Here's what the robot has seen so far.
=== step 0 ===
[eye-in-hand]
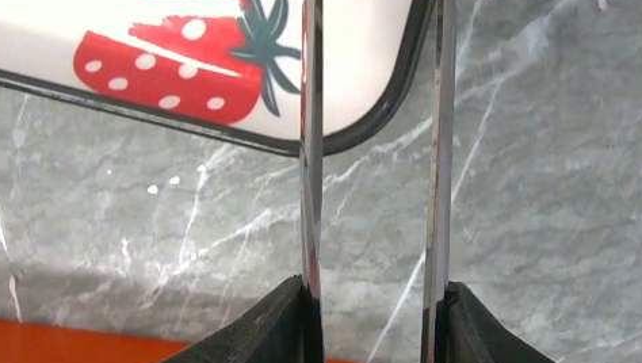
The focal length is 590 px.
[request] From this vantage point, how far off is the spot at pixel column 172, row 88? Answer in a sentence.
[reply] The range from the camera to the spot at pixel column 172, row 88 is 9.7 inches.
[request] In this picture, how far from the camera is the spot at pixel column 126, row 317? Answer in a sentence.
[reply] The photo places the spot at pixel column 126, row 317 at a depth of 11.5 inches.
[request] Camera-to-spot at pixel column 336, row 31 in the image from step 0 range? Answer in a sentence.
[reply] The spot at pixel column 336, row 31 in the image from step 0 lies at roughly 9.5 inches from the camera.
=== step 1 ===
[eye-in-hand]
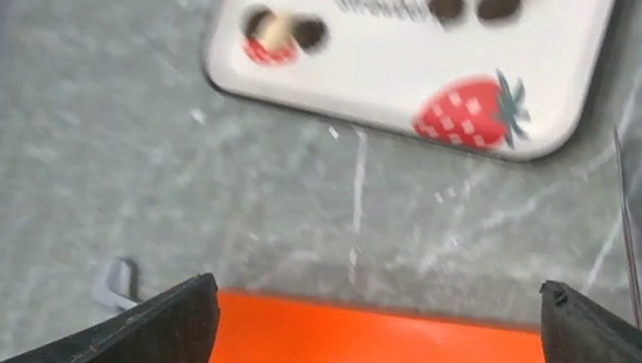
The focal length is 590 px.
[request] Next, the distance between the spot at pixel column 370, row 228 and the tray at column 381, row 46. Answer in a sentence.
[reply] The tray at column 381, row 46 lies at a distance from the spot at pixel column 370, row 228 of about 5.8 inches.
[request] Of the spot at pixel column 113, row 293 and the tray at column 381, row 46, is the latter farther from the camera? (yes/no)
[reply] No
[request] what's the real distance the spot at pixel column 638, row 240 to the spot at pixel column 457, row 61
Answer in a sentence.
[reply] The direct distance between the spot at pixel column 638, row 240 and the spot at pixel column 457, row 61 works out to 7.4 inches.
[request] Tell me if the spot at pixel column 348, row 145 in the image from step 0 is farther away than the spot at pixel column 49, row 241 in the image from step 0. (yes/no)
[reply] No
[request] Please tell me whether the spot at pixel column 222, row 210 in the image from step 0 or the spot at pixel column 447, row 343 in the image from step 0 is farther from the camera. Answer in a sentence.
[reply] Between the spot at pixel column 222, row 210 in the image from step 0 and the spot at pixel column 447, row 343 in the image from step 0, the greater distance from the camera belongs to the spot at pixel column 222, row 210 in the image from step 0.
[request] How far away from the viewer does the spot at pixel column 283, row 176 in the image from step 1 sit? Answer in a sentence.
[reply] The camera depth at the spot at pixel column 283, row 176 in the image from step 1 is 20.5 inches.
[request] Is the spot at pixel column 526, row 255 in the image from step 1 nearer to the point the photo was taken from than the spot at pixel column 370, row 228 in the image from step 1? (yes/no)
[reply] Yes
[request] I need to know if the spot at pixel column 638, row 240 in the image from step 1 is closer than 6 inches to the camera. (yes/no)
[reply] No
